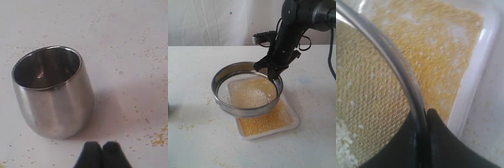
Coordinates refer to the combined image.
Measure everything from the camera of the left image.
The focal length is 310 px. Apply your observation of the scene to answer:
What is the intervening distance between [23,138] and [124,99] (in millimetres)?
116

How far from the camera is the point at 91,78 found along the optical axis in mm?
389

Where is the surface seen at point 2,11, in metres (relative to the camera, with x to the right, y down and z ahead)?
(-0.147, -0.131, 0.582)

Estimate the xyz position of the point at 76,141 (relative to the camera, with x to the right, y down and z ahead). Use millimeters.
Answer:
(-7, 57, 316)

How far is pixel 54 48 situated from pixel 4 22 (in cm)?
26.3

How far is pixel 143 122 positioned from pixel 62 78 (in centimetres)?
9.4

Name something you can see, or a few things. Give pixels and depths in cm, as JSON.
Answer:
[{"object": "cup", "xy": [53, 95], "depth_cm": 27.2}]

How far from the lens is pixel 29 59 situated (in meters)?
0.310

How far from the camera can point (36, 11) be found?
559 millimetres

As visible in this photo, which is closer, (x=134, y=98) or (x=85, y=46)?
(x=134, y=98)

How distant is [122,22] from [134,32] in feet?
0.123

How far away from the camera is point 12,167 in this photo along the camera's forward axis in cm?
30.6

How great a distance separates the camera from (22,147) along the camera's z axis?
1.060 feet

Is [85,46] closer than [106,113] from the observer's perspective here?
No

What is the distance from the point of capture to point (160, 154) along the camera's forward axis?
0.288 meters

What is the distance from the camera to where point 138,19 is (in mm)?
483

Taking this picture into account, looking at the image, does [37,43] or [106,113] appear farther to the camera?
[37,43]

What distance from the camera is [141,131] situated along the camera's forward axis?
312 mm
